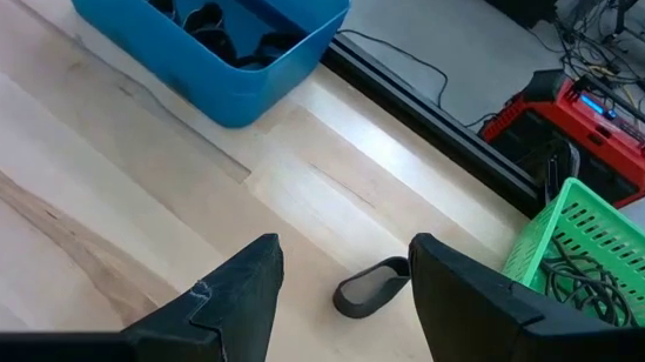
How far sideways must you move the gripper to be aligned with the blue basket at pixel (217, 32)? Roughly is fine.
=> Left 80 mm
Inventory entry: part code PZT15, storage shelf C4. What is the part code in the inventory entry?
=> The part code is PZT15.
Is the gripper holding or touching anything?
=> It isn't clearly holding anything; its right finger is at or near a dark oval object.
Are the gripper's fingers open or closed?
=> Open
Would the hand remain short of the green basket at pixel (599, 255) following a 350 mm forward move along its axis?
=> No
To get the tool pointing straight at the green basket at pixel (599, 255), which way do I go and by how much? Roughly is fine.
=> Right 198 mm; down 90 mm
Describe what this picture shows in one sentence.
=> Two black gripper fingers reach over a light wooden surface with a small dark oval, open-topped object on it, while a blue bin, a green basket of cables and a red and black device sit around the edges.
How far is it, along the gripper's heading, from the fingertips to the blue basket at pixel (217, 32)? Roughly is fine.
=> Approx. 195 mm
